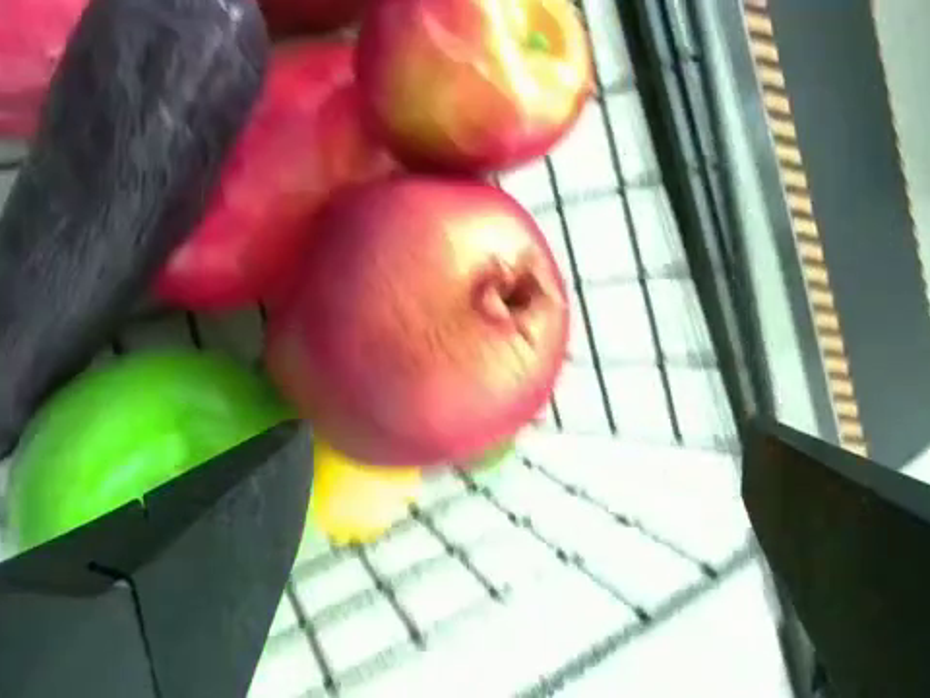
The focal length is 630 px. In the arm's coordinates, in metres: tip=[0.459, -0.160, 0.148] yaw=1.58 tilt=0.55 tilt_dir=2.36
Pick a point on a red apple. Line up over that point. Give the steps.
Red apple: pixel (417, 349)
Spot straight below the gripper: (449, 429)
Error right in the picture ≈ -0.009 m
Error up in the picture ≈ 0.019 m
Picture right, in the arm's axes = (cos(yaw), sin(yaw)) = (cos(1.58), sin(1.58)) = (-0.009, 1.000)
Picture up, in the arm's axes = (-sin(yaw), cos(yaw)) = (-1.000, -0.009)
Move = error right · picture right + error up · picture up = -0.009 · (-0.009, 1.000) + 0.019 · (-1.000, -0.009) = (-0.019, -0.009) m
Goal = tip + move = (0.459, -0.160) + (-0.019, -0.009) = (0.440, -0.169) m
Distance to move = √((-0.019)² + (-0.009)²) = 0.021 m
Lined up to begin with (within 0.02 m)? 0.021 ≥ 0.02, so no
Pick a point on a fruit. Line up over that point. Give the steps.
Fruit: pixel (473, 66)
Spot straight below the gripper: (449, 429)
Error right in the picture ≈ 0.006 m
Error up in the picture ≈ 0.088 m
Picture right, in the arm's axes = (cos(yaw), sin(yaw)) = (cos(1.58), sin(1.58)) = (-0.009, 1.000)
Picture up, in the arm's axes = (-sin(yaw), cos(yaw)) = (-1.000, -0.009)
Move = error right · picture right + error up · picture up = 0.006 · (-0.009, 1.000) + 0.088 · (-1.000, -0.009) = (-0.088, 0.005) m
Goal = tip + move = (0.459, -0.160) + (-0.088, 0.005) = (0.371, -0.155) m
Distance to move = √((-0.088)² + 0.005²) = 0.088 m
Lined up to begin with (within 0.02 m)? 0.088 ≥ 0.02, so no
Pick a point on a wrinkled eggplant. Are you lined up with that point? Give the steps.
Wrinkled eggplant: pixel (155, 88)
Spot straight below the gripper: (449, 429)
Error right in the picture ≈ -0.064 m
Error up in the picture ≈ 0.074 m
Picture right, in the arm's axes = (cos(yaw), sin(yaw)) = (cos(1.58), sin(1.58)) = (-0.009, 1.000)
Picture up, in the arm's axes = (-sin(yaw), cos(yaw)) = (-1.000, -0.009)
Move = error right · picture right + error up · picture up = -0.064 · (-0.009, 1.000) + 0.074 · (-1.000, -0.009) = (-0.073, -0.065) m
Goal = tip + move = (0.459, -0.160) + (-0.073, -0.065) = (0.386, -0.225) m
Distance to move = √((-0.073)² + (-0.065)²) = 0.098 m
Lined up (within 0.02 m)? 0.098 ≥ 0.02, so no
